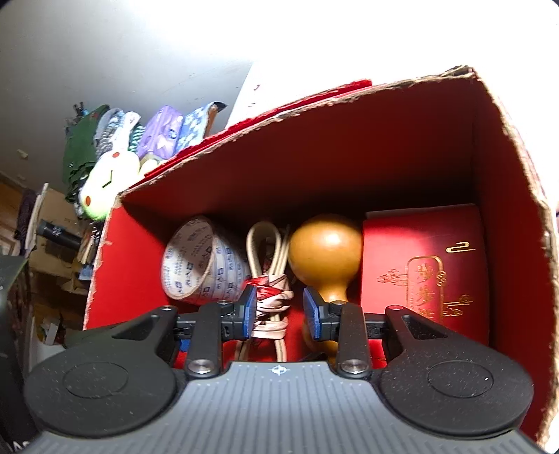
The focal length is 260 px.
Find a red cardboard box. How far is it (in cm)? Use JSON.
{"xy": [433, 140], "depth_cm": 11.7}
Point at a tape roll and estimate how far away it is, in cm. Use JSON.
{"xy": [212, 270], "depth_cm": 20.8}
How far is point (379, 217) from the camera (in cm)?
16.4
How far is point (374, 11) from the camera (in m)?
0.330
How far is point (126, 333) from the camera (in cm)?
6.7
